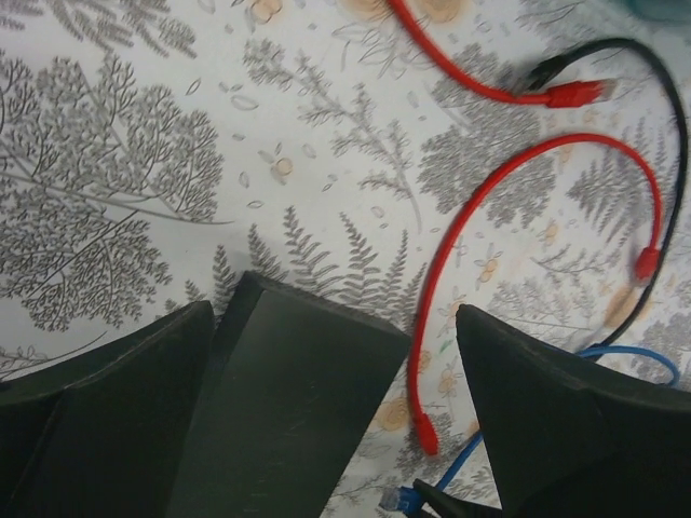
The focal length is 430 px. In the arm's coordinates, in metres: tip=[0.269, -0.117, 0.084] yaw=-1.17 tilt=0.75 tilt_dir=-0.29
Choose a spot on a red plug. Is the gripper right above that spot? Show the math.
Red plug: pixel (649, 258)
Where the gripper would land: (263, 261)
Gap right in the picture ≈ 0.347 m
Gap up in the picture ≈ -0.048 m
Picture right, in the arm's axes = (cos(yaw), sin(yaw)) = (cos(-1.17), sin(-1.17)) = (0.390, -0.921)
Picture up, in the arm's axes = (-sin(yaw), cos(yaw)) = (0.921, 0.390)
Move = gap right × picture right + gap up × picture up = 0.347 × (0.390, -0.921) + (-0.048) × (0.921, 0.390) = (0.091, -0.338) m
Target = tip + move = (0.269, -0.117) + (0.091, -0.338) = (0.360, -0.455) m
Distance to move = √(0.091² + (-0.338)²) = 0.350 m
Lined up (within 0.02 m)? 0.350 ≥ 0.02, so no
